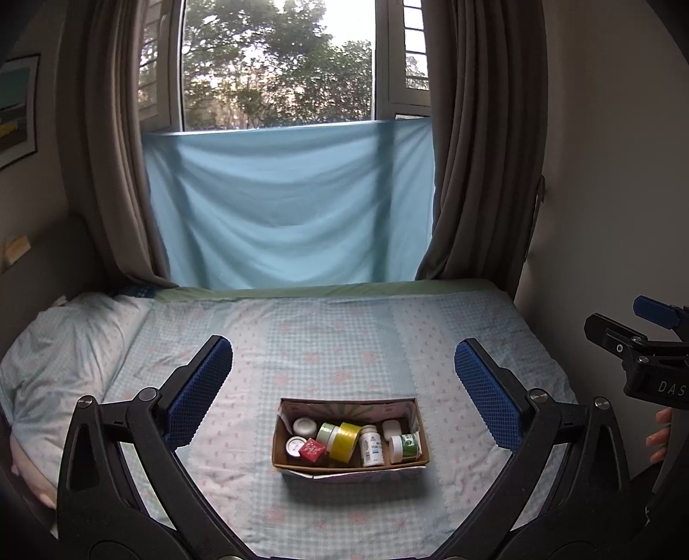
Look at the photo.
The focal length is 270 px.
Query: From where the camera sits, does pixel 305,204 lie nearer than pixel 569,263? Answer yes or no.
Result: No.
Query: How far is it from pixel 569,263 over to pixel 230,331? Reply in plain English.
Result: About 50.1 inches apart.
Query: depth of pixel 260,367
Reply in plain English.
Result: The camera is 28.3 inches from pixel 260,367.
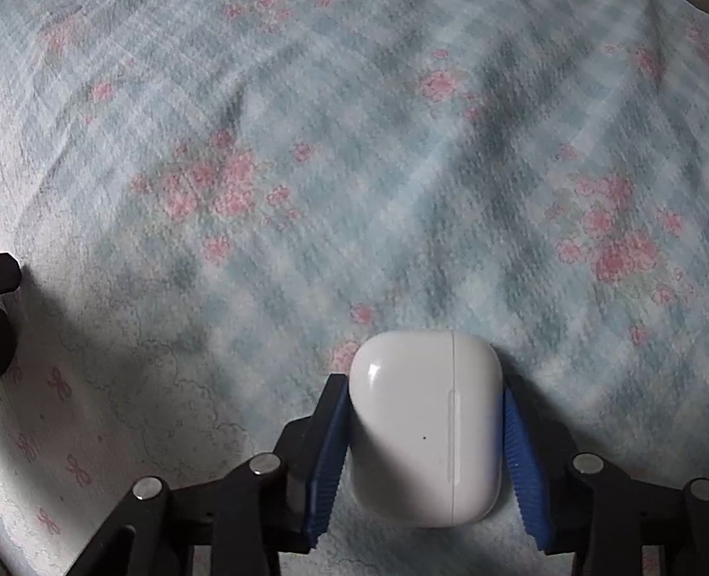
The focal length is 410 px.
Query: From where the camera sits, does pixel 284,375 lie nearer than pixel 283,14? Answer yes or no.
Result: Yes.
Query: How far is it from pixel 387,568 over to pixel 492,496? Reply in plain English.
Result: About 1.7 inches apart.
Query: depth of pixel 492,496
Reply in plain English.
Result: The camera is 3.7 inches from pixel 492,496.
